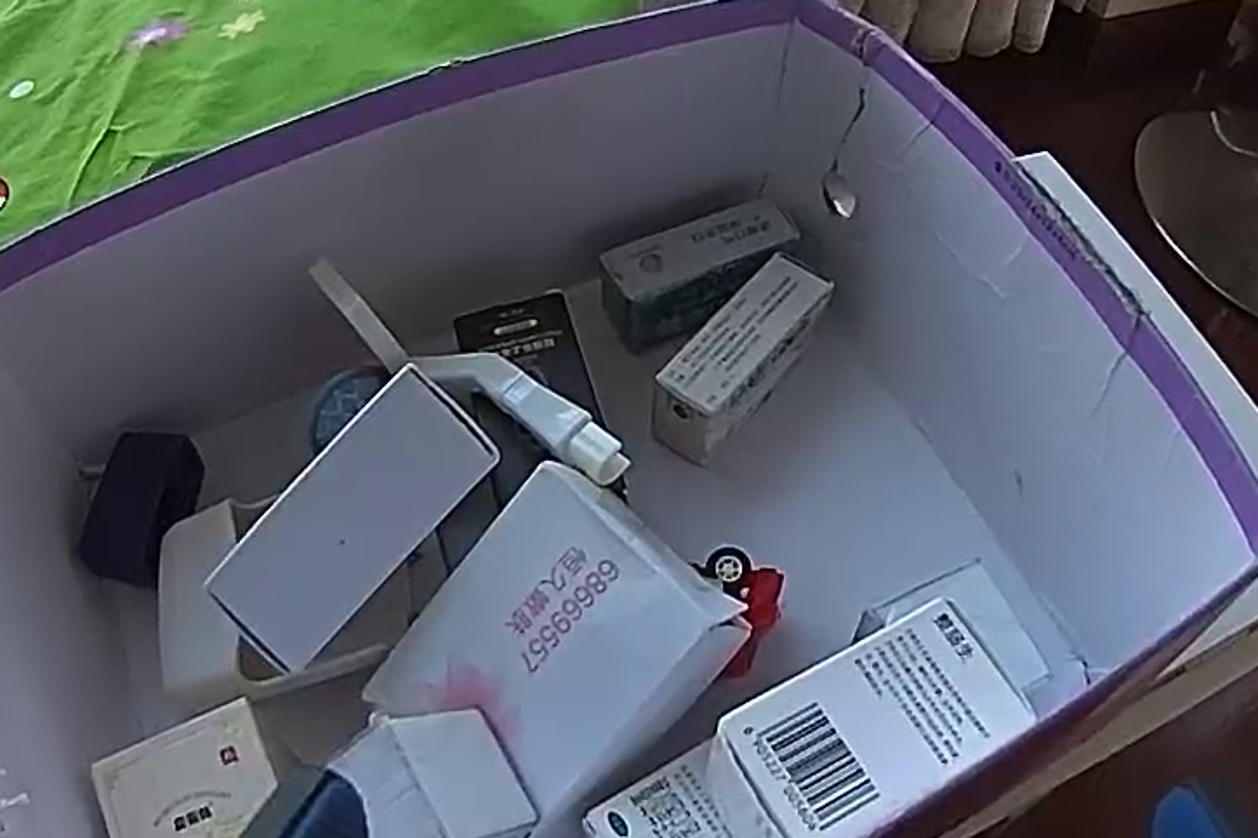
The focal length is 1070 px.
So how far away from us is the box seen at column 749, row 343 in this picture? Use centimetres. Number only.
35.5
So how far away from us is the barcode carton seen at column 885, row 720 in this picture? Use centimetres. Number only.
24.2
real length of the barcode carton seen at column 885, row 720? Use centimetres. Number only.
7.4
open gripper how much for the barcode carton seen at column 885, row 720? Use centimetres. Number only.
4.0
